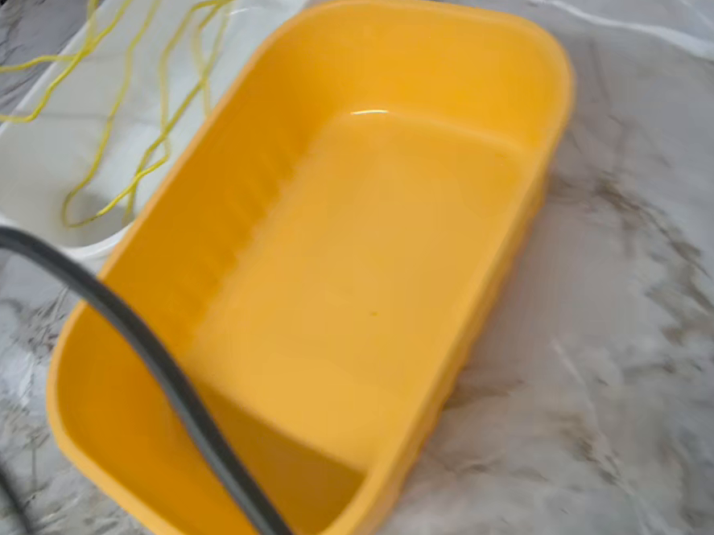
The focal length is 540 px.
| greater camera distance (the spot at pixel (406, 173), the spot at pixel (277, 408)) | the spot at pixel (406, 173) |
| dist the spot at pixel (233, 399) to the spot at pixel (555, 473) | 16 cm |
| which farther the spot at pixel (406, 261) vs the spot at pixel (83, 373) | the spot at pixel (406, 261) |
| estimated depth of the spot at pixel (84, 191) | 39 cm |
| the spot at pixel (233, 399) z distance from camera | 27 cm |
